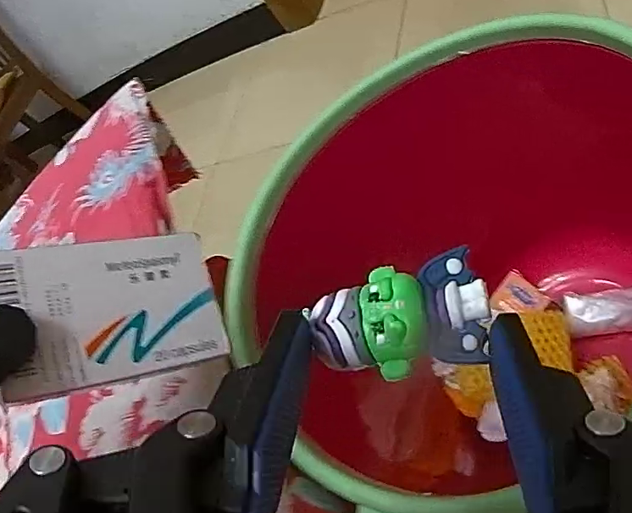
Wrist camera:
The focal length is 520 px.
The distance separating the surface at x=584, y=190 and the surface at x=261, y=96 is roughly 1186 millimeters.
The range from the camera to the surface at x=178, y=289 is 189 millimeters.
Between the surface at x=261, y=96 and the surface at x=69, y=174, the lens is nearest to the surface at x=69, y=174.
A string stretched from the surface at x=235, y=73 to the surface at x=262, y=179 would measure 518 millimeters.
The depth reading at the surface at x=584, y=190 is 321 millimeters.
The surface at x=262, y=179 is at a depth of 1214 millimeters.
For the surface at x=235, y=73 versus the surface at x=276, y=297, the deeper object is the surface at x=235, y=73.
